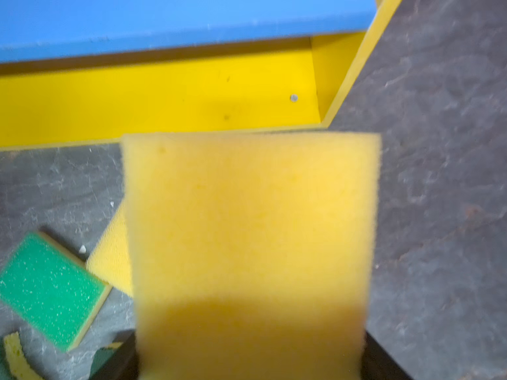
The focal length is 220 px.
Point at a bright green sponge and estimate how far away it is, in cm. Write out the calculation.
Pixel: (44, 284)
Edge pixels: (11, 256), (91, 322)
Apparent size = sqrt((91 - 11)^2 + (322 - 256)^2) = 104 px
Physical size: about 11.6 cm
Distance from the camera = focal length * physical size / apparent size = 220 * 11.6 / 104 = 24.5 cm
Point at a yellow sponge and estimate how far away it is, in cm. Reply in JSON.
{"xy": [108, 263], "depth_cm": 23.4}
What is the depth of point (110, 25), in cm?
15.5
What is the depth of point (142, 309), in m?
0.06
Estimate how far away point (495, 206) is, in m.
0.25
